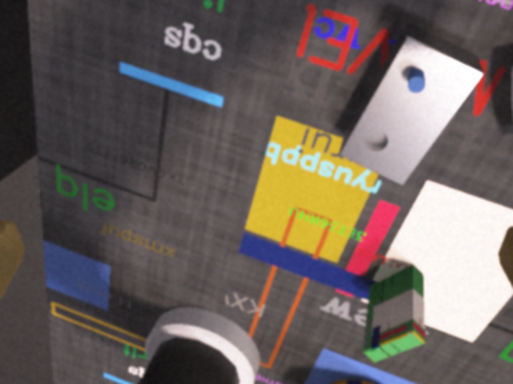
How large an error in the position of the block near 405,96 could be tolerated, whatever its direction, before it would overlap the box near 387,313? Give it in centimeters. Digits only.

7

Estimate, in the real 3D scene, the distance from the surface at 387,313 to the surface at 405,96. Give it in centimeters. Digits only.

13

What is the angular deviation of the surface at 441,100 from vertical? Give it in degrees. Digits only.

90

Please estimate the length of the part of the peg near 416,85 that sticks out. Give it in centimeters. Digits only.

1

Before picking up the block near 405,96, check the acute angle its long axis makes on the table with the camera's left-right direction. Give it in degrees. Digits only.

69

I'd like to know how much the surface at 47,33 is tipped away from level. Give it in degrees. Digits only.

0

